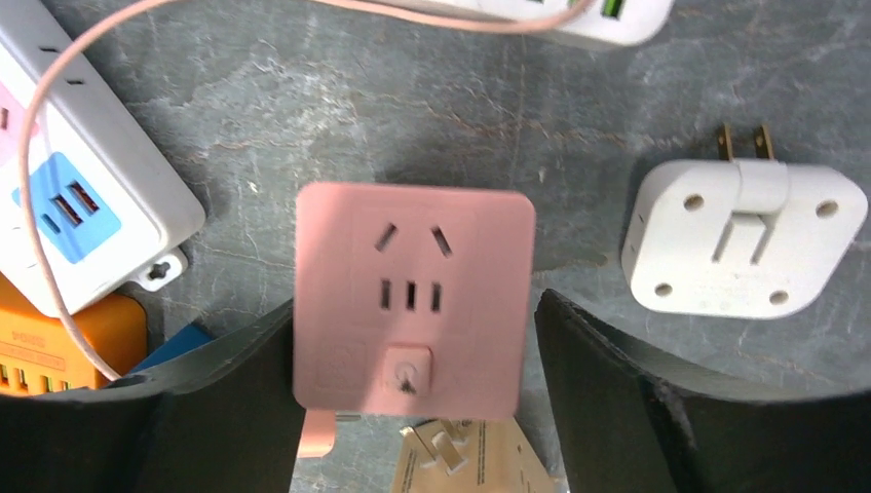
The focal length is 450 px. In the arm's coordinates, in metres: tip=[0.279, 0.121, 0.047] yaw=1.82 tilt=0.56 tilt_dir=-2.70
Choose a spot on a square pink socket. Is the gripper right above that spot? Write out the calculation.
Square pink socket: pixel (415, 252)
Spot straight below the gripper: (428, 297)
Error right in the picture ≈ 0.001 m
Error up in the picture ≈ 0.029 m
Picture right, in the arm's axes = (cos(yaw), sin(yaw)) = (cos(1.82), sin(1.82)) = (-0.247, 0.969)
Picture up, in the arm's axes = (-sin(yaw), cos(yaw)) = (-0.969, -0.247)
Move = error right × picture right + error up × picture up = 0.001 × (-0.247, 0.969) + 0.029 × (-0.969, -0.247) = (-0.028, -0.006) m
Target = tip + move = (0.279, 0.121) + (-0.028, -0.006) = (0.251, 0.115) m
Length of the move = √((-0.028)² + (-0.006)²) = 0.029 m
Lined up (within 0.02 m)? 0.029 ≥ 0.02, so no
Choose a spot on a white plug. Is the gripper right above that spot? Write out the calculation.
White plug: pixel (745, 225)
Spot straight below the gripper: (428, 297)
Error right in the picture ≈ 0.102 m
Error up in the picture ≈ 0.025 m
Picture right, in the arm's axes = (cos(yaw), sin(yaw)) = (cos(1.82), sin(1.82)) = (-0.247, 0.969)
Picture up, in the arm's axes = (-sin(yaw), cos(yaw)) = (-0.969, -0.247)
Move = error right × picture right + error up × picture up = 0.102 × (-0.247, 0.969) + 0.025 × (-0.969, -0.247) = (-0.049, 0.093) m
Target = tip + move = (0.279, 0.121) + (-0.049, 0.093) = (0.230, 0.214) m
Length of the move = √((-0.049)² + 0.093²) = 0.105 m
Lined up (within 0.02 m)? 0.105 ≥ 0.02, so no
